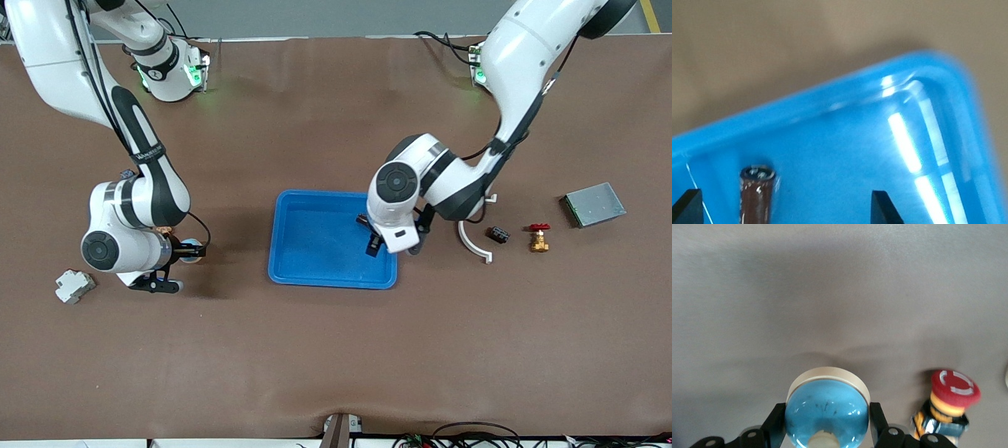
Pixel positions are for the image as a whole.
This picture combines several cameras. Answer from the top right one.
From where the picture was taken, the brown electrolytic capacitor near column 757, row 205 is about 22.8 cm away.
